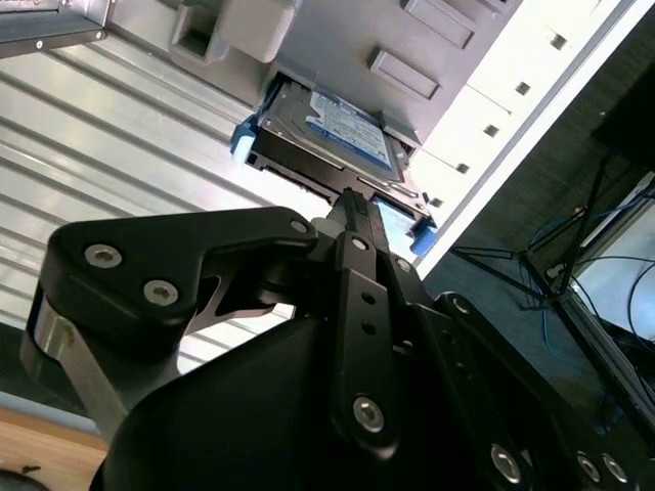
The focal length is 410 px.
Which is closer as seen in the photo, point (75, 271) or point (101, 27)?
point (75, 271)

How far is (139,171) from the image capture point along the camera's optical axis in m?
0.371

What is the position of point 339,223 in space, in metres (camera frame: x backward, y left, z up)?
(-0.144, -0.005, 0.007)

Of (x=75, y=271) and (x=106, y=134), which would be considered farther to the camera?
(x=106, y=134)

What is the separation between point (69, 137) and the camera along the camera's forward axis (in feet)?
1.166

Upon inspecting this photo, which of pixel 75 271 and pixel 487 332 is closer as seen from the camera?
pixel 75 271

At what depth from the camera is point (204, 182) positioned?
37.6 centimetres

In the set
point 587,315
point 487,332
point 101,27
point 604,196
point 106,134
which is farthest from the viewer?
point 604,196

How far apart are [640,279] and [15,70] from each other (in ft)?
5.149

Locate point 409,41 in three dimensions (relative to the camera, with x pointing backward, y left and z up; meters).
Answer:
(-0.301, -0.063, 0.151)

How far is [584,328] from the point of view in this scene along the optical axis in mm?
1019

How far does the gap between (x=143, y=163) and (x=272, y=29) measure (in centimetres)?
23.6

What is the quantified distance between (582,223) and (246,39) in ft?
3.991

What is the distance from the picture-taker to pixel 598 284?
49.74 inches

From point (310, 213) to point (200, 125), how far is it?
127 millimetres

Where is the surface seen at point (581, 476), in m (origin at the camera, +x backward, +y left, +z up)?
(-0.074, -0.047, -0.043)

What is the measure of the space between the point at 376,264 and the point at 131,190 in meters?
0.336

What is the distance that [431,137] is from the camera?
0.350 meters

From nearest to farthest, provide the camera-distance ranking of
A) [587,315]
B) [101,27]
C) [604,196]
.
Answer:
[101,27] → [587,315] → [604,196]

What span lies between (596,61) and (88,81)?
409 millimetres

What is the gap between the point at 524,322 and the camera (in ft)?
5.031

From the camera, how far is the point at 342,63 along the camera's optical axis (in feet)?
1.022

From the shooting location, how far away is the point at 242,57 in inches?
12.37
